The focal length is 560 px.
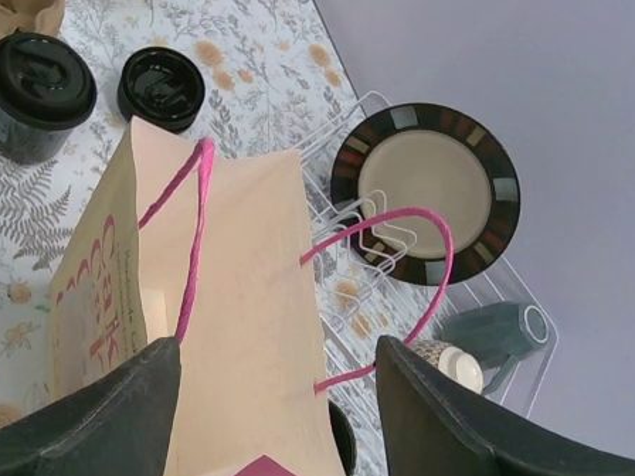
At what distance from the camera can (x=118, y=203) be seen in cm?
30.2

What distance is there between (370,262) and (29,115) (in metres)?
0.436

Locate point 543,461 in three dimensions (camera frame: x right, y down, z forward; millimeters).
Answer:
(28, 28, 70)

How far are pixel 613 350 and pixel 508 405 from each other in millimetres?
156

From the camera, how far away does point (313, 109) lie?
0.806m

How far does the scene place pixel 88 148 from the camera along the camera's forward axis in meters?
0.570

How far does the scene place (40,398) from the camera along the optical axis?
446 millimetres

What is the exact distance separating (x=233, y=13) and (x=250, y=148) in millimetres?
219

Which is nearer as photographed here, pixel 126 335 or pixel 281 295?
pixel 126 335

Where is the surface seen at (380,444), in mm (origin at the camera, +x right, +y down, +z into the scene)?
(73, 239, 636)

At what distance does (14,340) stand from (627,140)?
0.671 metres

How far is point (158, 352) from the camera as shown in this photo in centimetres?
12.6

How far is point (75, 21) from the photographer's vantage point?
624 mm

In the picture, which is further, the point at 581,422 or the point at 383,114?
the point at 581,422

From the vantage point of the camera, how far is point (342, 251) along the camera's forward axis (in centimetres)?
72.6

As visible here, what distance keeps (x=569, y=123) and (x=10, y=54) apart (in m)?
0.607

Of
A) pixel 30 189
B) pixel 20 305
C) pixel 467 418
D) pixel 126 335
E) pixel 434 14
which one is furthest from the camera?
pixel 434 14

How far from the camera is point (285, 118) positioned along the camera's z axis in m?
0.764

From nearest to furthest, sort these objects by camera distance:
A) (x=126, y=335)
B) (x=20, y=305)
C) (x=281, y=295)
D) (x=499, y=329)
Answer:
(x=126, y=335)
(x=281, y=295)
(x=20, y=305)
(x=499, y=329)

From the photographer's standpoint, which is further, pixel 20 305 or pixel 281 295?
pixel 20 305

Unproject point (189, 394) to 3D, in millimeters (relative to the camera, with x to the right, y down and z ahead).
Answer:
(-62, 75, 260)

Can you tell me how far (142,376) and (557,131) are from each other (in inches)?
27.72

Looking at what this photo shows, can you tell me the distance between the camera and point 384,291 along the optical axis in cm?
74.3
